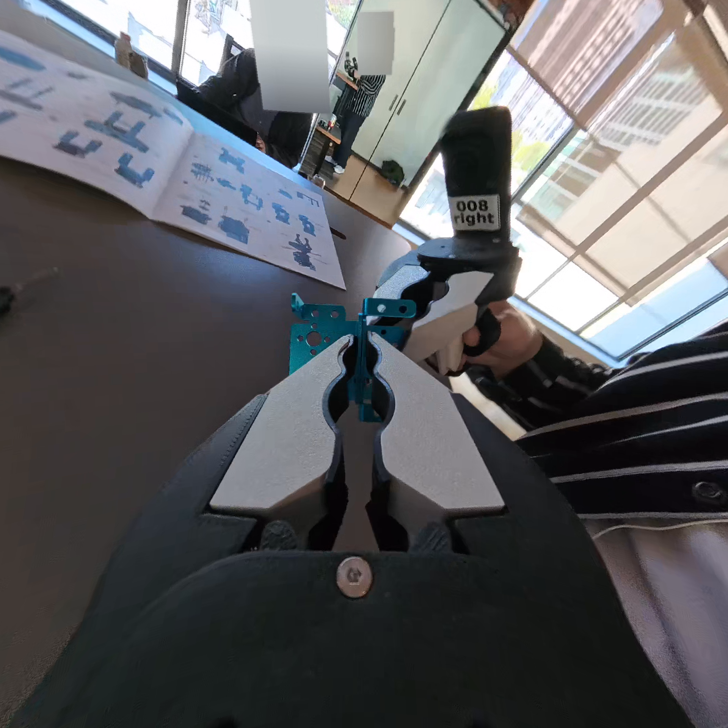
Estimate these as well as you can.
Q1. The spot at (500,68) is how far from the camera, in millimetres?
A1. approx. 2612 millimetres

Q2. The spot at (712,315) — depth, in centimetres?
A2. approx. 437.7 centimetres

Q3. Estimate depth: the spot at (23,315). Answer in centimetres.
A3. approx. 17.4 centimetres

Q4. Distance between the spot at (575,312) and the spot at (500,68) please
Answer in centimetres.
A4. approx. 325.8 centimetres

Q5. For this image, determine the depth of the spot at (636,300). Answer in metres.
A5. approx. 4.377 metres

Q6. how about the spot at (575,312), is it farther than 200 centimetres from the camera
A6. yes

